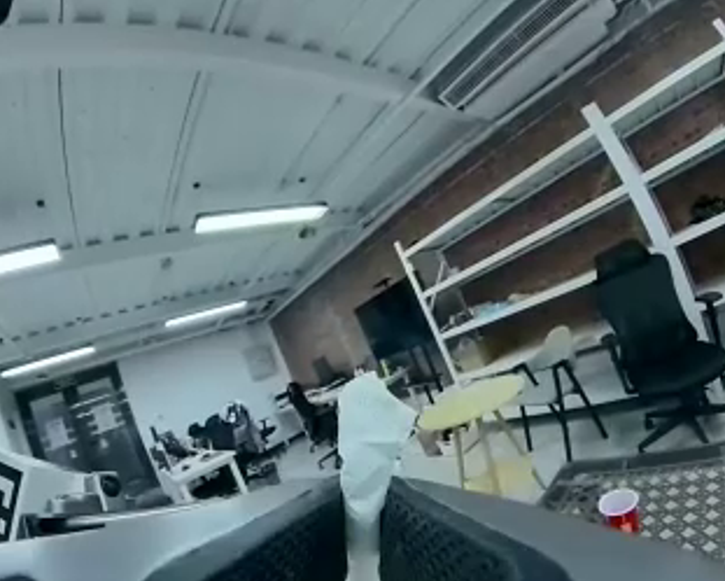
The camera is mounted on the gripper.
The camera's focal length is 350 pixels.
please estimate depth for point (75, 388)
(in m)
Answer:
The depth is 4.47 m.
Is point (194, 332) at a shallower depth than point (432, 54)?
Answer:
No
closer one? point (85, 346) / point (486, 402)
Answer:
I'd say point (486, 402).
